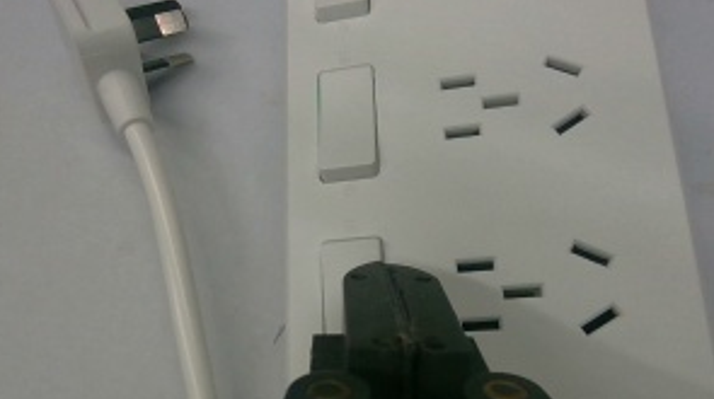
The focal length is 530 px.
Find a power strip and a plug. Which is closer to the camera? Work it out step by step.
Power strip: at (482, 160), depth ~ 11.7 cm
Plug: at (107, 30), depth ~ 13.8 cm
Depths: 11.7 < 13.8
Closer: power strip
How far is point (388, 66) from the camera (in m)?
0.127
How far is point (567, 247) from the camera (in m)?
0.109
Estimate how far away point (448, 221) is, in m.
0.116
